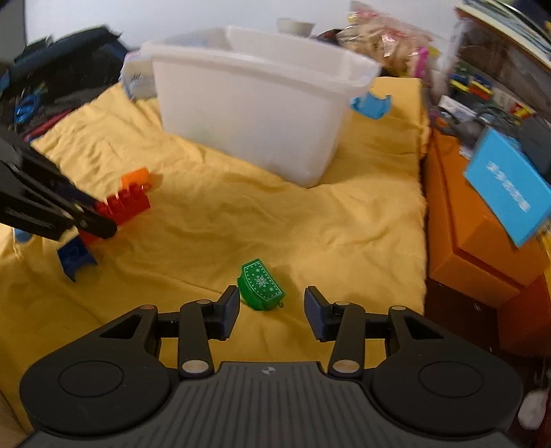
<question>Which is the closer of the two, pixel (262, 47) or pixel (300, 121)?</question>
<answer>The closer one is pixel (300, 121).</answer>
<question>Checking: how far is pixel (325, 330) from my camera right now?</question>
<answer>It's 95 mm away.</answer>
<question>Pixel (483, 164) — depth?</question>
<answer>Roughly 181 mm.</answer>
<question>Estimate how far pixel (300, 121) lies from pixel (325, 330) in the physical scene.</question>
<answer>Just about 203 mm.</answer>
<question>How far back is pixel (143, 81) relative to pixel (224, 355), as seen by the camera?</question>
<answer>Roughly 205 mm.</answer>
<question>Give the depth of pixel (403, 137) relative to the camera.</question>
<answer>Roughly 368 mm from the viewpoint.</answer>
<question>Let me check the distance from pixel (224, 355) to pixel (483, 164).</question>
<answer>I'd say 285 mm.</answer>
